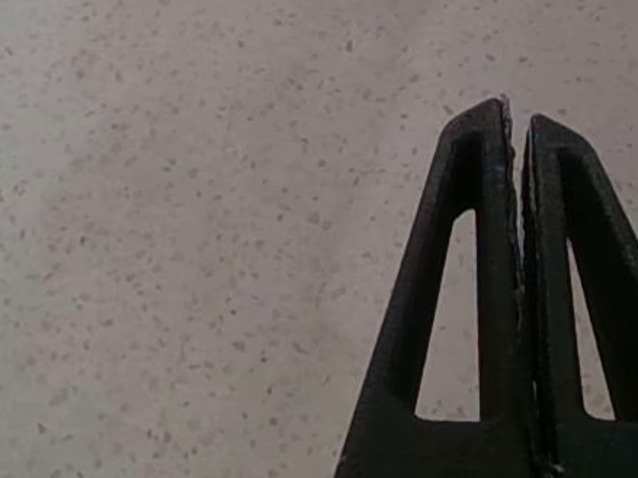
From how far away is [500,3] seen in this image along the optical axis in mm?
374

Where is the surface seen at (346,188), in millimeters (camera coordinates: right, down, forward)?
(11, -19, 344)

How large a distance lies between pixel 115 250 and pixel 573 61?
0.186 m

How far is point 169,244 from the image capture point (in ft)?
1.127

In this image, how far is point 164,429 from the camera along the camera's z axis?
12.48 inches

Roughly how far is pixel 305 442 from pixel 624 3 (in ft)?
0.698

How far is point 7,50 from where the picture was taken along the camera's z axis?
15.33 inches

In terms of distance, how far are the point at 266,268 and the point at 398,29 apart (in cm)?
11.3

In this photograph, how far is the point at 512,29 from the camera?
1.204 ft

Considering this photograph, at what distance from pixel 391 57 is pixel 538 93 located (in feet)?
0.195

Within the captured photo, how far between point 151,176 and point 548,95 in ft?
0.498

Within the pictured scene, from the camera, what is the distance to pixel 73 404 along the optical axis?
324 millimetres

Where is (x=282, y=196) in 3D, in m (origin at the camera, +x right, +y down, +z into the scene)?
(-0.012, -0.016, 0.346)

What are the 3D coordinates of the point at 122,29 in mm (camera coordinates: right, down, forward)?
(-78, -85, 388)

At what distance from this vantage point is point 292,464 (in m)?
0.307

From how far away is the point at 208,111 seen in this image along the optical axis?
0.366 m

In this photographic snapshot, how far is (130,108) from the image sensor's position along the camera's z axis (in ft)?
1.214
